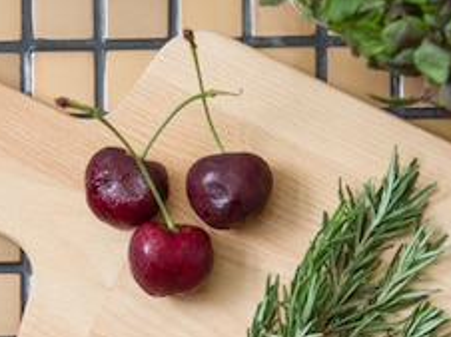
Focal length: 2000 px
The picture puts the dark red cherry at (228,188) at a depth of 60 centimeters.
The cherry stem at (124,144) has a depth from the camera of 62 centimeters.
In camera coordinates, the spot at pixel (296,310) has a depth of 61 centimeters.
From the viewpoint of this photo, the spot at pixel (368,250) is 61 centimeters away.
